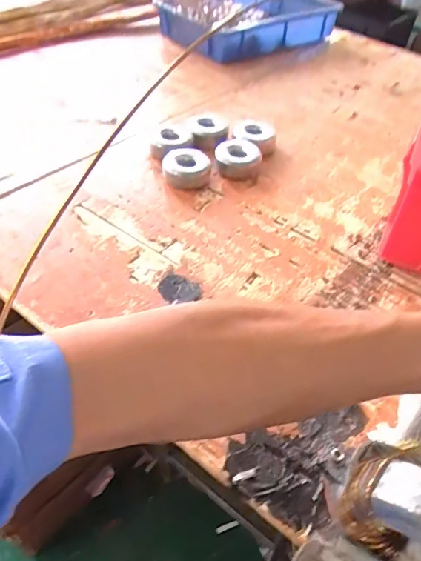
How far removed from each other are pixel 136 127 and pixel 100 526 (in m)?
0.895

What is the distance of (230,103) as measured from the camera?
857mm

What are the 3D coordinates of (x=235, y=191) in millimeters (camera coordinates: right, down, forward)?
(39, -138, 679)

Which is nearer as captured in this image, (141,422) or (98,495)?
(141,422)

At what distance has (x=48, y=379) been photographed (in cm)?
21.4

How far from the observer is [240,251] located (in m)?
0.586

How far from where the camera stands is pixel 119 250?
580 mm

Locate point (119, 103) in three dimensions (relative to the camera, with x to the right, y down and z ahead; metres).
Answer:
(-0.162, -0.317, 0.792)

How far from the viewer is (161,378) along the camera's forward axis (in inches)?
9.13

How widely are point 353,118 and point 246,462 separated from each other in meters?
0.719

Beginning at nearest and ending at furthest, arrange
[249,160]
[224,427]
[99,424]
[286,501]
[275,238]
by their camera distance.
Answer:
[99,424]
[224,427]
[286,501]
[275,238]
[249,160]

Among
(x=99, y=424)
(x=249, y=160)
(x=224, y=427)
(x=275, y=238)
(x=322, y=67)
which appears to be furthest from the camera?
(x=322, y=67)

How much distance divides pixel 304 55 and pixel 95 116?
56.7 centimetres

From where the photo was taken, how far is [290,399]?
24.8cm

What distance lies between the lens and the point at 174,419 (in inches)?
9.36

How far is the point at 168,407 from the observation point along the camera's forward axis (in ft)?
0.771

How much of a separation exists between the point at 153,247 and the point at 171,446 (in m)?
0.582

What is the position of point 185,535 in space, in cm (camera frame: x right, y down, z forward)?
(-5.7, 59.3, 102.5)

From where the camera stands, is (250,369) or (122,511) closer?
(250,369)

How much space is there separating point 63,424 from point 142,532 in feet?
3.186

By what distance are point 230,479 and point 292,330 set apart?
203 millimetres

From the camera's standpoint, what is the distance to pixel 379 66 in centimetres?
104.0

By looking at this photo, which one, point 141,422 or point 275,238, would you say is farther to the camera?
point 275,238
